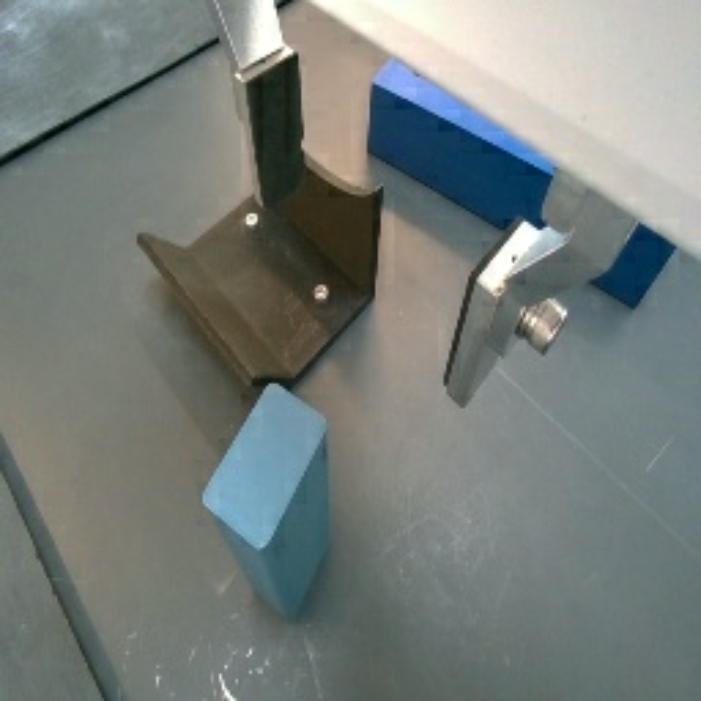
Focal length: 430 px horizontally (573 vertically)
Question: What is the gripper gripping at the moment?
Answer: Nothing, its jaws are open.

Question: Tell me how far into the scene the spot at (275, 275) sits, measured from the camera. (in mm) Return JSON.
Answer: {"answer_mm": 304}

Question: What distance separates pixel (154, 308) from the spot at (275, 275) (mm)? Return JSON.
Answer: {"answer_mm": 86}

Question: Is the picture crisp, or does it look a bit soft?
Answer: It looks a bit soft and low in resolution, though the main objects are still clear.

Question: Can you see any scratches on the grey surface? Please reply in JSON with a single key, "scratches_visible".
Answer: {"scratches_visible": "yes"}

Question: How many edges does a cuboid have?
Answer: A cuboid has twelve edges.

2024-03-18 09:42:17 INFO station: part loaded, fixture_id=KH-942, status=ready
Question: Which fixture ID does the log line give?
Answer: The log line gives the fixture ID as KH-942.

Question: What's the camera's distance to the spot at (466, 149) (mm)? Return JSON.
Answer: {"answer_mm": 315}

